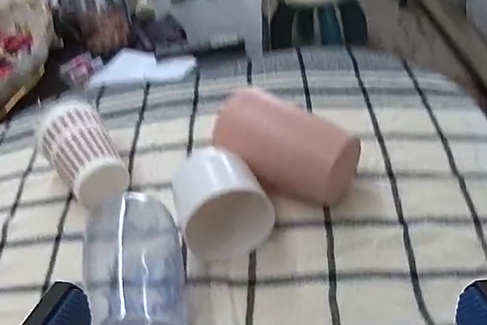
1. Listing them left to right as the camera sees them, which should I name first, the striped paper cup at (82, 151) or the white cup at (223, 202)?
the striped paper cup
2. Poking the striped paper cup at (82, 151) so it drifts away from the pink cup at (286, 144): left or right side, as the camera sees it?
right
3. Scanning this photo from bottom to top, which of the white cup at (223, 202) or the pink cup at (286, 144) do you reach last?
the pink cup
